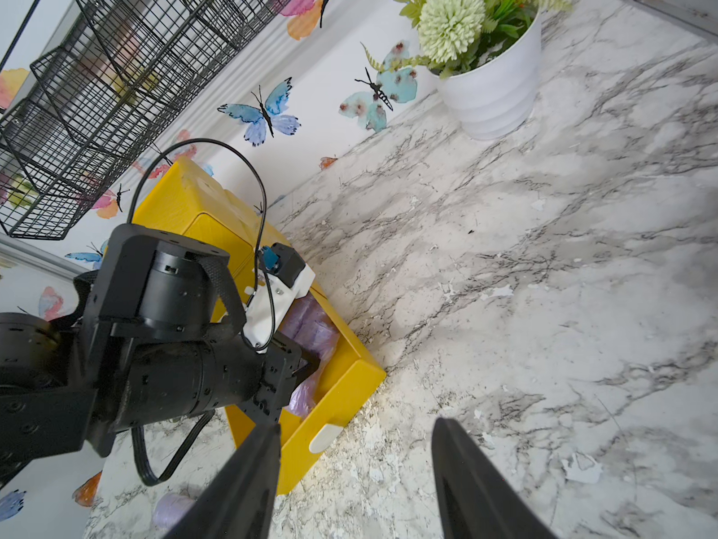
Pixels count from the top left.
From the lens, the marble table at (567, 280) is about twelve inches away.
The picture puts the point at (621, 68) at a depth of fifteen inches.
Of the point at (137, 95) and the point at (680, 275), the one sitting further away is the point at (137, 95).
Relative to the camera, the point at (291, 69) sits at a depth of twenty inches.
